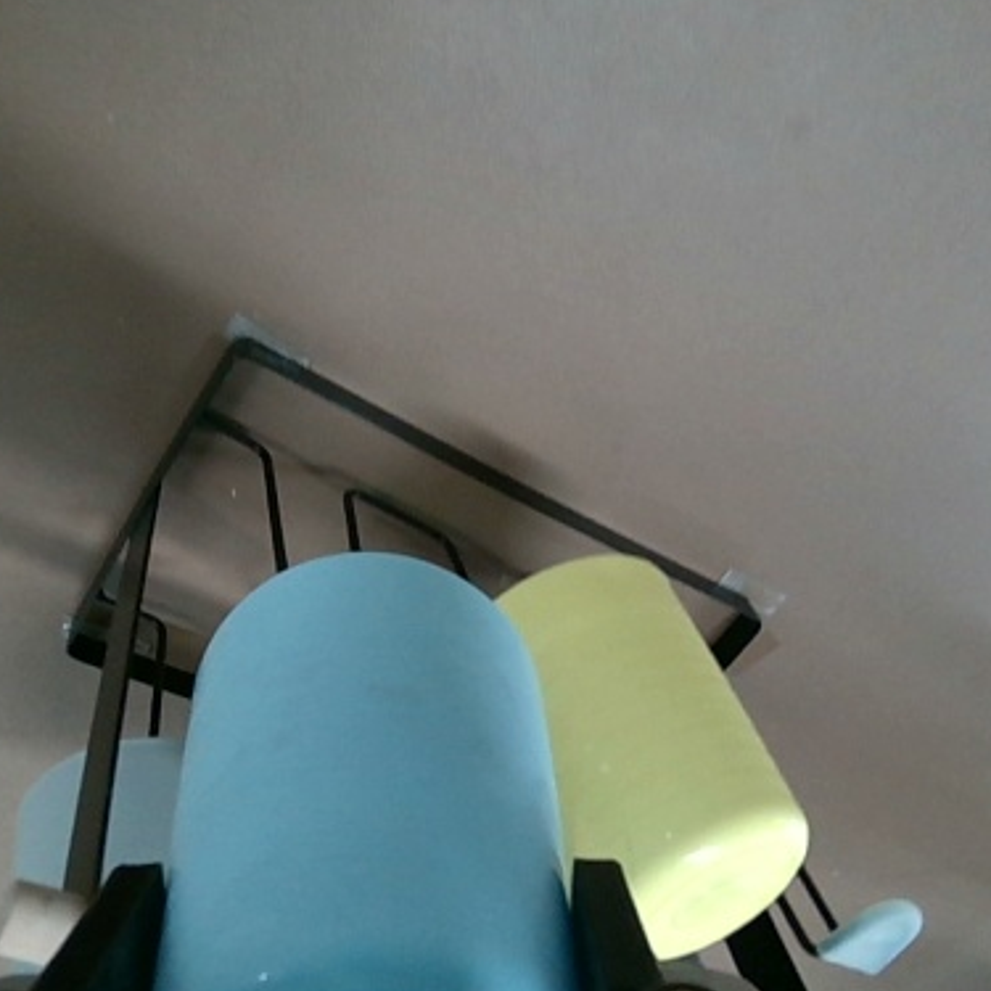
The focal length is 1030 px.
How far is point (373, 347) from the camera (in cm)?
33.1
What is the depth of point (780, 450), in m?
0.38
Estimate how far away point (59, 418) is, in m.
0.33
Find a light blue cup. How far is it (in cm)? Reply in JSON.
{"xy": [363, 981], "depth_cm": 11.7}
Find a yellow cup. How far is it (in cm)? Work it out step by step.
Position in the image: (675, 791)
Opposite edges: (540, 574), (739, 926)
Apparent span = sqrt((739 - 540)**2 + (926 - 574)**2) = 404 px
True span ~ 10.4 cm
Distance = focal length * true span / apparent span = 1030 * 10.4 / 404 = 26.5 cm
